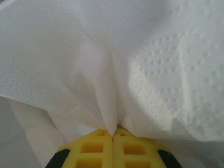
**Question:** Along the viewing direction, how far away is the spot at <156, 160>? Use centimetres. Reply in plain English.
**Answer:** The camera depth at the spot at <156, 160> is 5.6 centimetres.

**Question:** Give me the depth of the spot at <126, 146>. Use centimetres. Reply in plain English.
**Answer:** In this image, the depth of the spot at <126, 146> is roughly 7.0 centimetres.

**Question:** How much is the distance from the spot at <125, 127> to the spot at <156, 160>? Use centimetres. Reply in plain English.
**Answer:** Taking depth into account, the spot at <125, 127> and the spot at <156, 160> are 3.1 centimetres apart.

